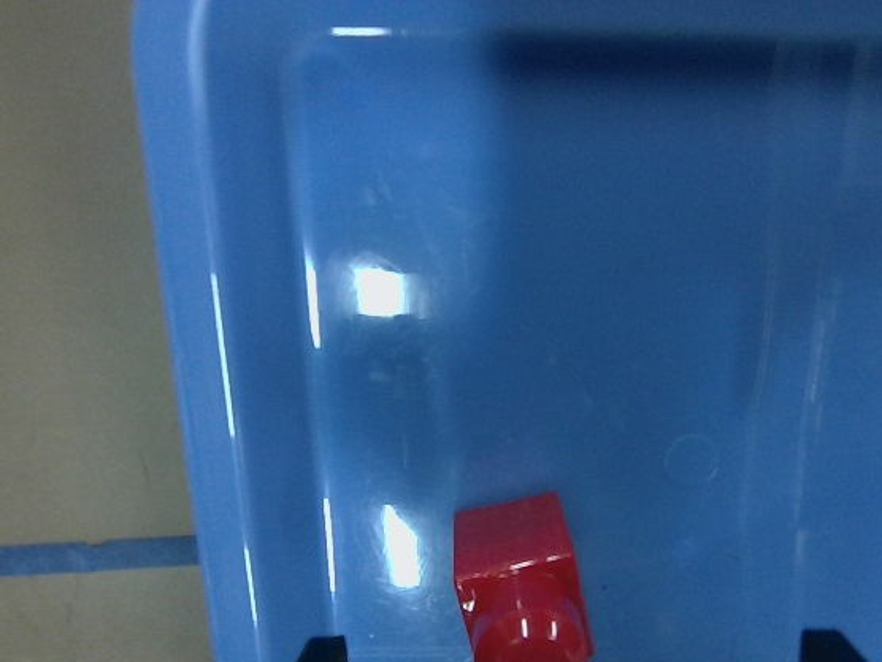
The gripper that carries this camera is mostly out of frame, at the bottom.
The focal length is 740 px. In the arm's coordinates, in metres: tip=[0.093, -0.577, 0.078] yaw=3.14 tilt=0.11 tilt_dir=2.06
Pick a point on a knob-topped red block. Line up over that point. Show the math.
Knob-topped red block: at (516, 567)
Going straight down, the gripper lands at: (563, 621)
Gap right in the picture ~ -0.010 m
Gap up in the picture ~ 0.008 m
Picture right, in the arm's axes = (cos(yaw), sin(yaw)) = (cos(3.14), sin(3.14)) = (-1.000, 0.002)
Picture up, in the arm's axes = (-sin(yaw), cos(yaw)) = (-0.002, -1.000)
Move = gap right * picture right + gap up * picture up = -0.010 * (-1.000, 0.002) + 0.008 * (-0.002, -1.000) = (0.010, -0.008) m
Target = tip + move = (0.093, -0.577) + (0.010, -0.008) = (0.103, -0.585) m
Length of the move = sqrt(0.010**2 + (-0.008)**2) = 0.013 m
Lined up before the move (within 0.02 m)? 0.013 < 0.02, so yes
